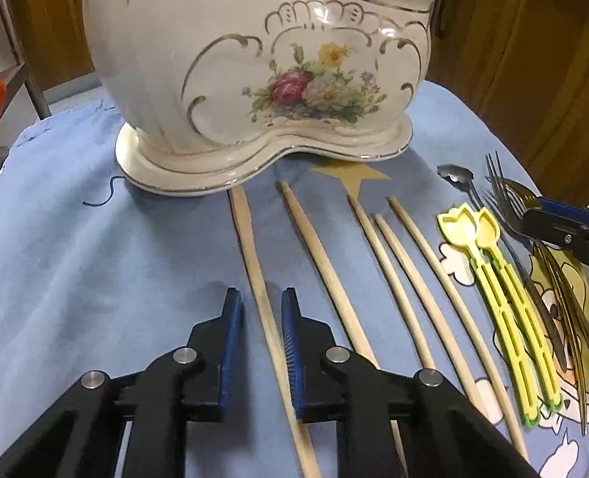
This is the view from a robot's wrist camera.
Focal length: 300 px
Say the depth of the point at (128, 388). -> Approx. 6.5 cm
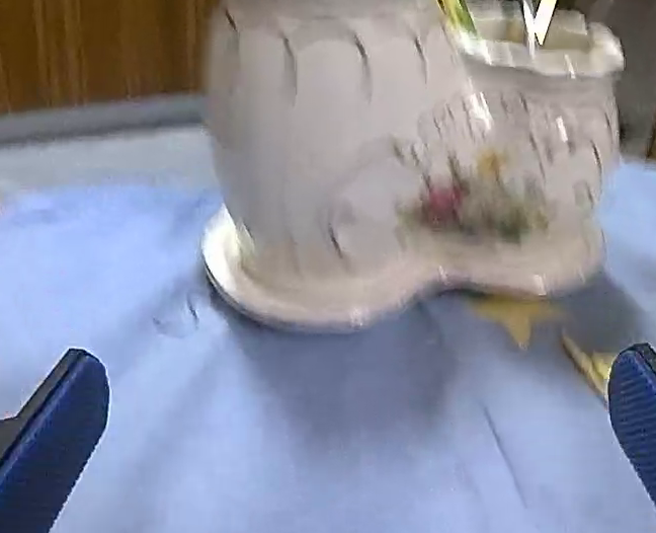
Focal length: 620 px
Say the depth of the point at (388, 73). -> Approx. 18.8 cm
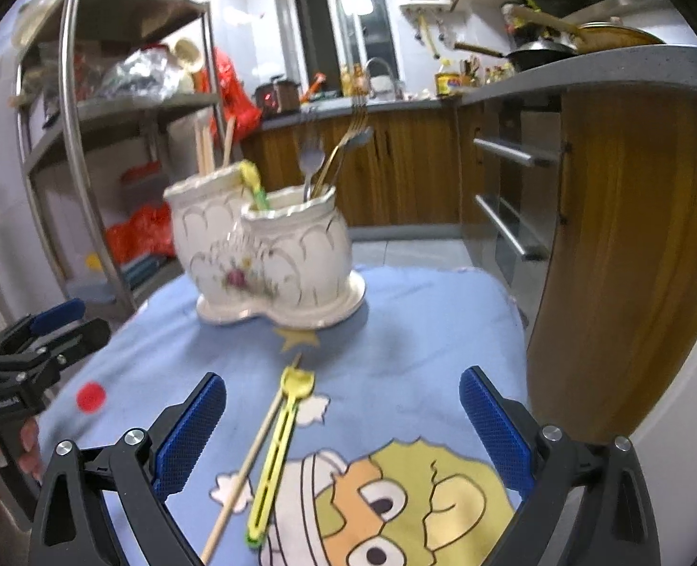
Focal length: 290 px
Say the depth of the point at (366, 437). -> Approx. 16.4 cm
